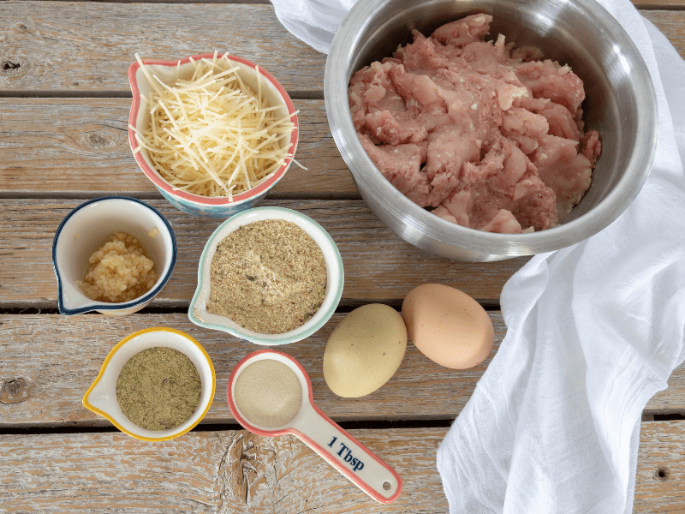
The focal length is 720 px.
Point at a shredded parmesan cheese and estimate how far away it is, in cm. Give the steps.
Position in the image: (213, 130)
Edge pixels: (148, 104), (287, 158)
Apparent size = √((287 - 148)² + (158 - 104)²) = 149 px
Real size ≈ 8.7 cm
Depth = focal length · real size / apparent size = 720 · 8.7 / 149 = 42.0 cm
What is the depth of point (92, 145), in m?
0.47
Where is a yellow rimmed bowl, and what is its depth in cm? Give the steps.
Position in the image: (128, 350)
Edge pixels: (85, 405), (208, 357)
Apparent size = √((208 - 85)² + (405 - 357)²) = 132 px
Real size ≈ 7.7 cm
Depth = focal length · real size / apparent size = 720 · 7.7 / 132 = 42.0 cm
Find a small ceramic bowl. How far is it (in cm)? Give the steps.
Position in the image: (144, 121)
Edge pixels: (142, 61), (262, 198)
Apparent size = √((262 - 142)² + (198 - 61)²) = 182 px
Real size ≈ 10.6 cm
Depth = focal length · real size / apparent size = 720 · 10.6 / 182 = 41.9 cm
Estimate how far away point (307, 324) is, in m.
0.42
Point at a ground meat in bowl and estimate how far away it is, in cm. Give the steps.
Position in the image: (477, 128)
Edge pixels: (357, 72), (590, 180)
Apparent size = √((590 - 357)² + (180 - 72)²) = 257 px
Real size ≈ 15.3 cm
Depth = focal length · real size / apparent size = 720 · 15.3 / 257 = 42.9 cm
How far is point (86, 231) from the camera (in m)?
0.43
